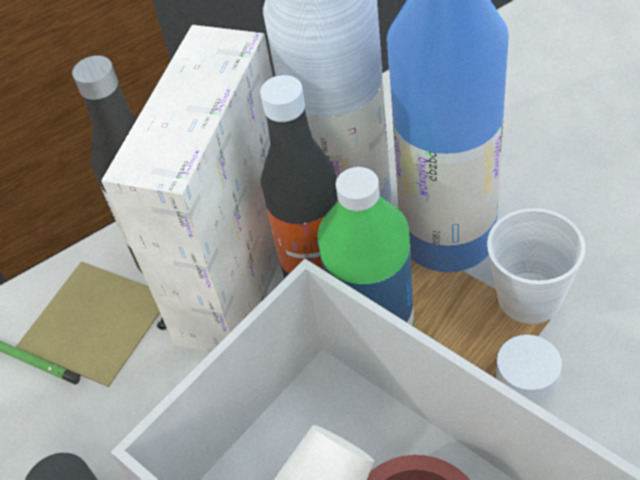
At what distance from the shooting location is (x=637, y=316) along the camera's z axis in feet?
2.549

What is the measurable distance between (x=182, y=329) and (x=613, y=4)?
2.000 ft

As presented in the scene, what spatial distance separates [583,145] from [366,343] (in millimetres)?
339

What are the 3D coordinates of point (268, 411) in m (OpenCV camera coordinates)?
(-0.042, 0.141, 0.756)

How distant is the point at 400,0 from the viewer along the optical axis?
2.560 m

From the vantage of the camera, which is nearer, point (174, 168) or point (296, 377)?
point (174, 168)

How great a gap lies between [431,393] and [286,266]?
17.4cm

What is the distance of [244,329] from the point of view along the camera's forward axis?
668 mm

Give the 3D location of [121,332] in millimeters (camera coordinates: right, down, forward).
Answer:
(-177, 83, 823)

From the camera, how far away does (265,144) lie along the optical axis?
763 millimetres

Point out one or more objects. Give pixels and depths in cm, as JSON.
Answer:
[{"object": "cup", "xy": [535, 258], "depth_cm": 79.8}, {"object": "tile", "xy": [92, 323], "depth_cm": 83.2}]

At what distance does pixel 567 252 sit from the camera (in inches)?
30.13

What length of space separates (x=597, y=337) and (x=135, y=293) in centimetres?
41.1

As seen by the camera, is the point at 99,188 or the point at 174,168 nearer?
the point at 174,168

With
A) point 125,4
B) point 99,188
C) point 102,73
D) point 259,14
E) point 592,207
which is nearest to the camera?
point 102,73

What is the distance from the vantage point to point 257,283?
2.638 ft

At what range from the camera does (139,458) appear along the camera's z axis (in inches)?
25.15

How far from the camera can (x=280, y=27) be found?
2.266ft
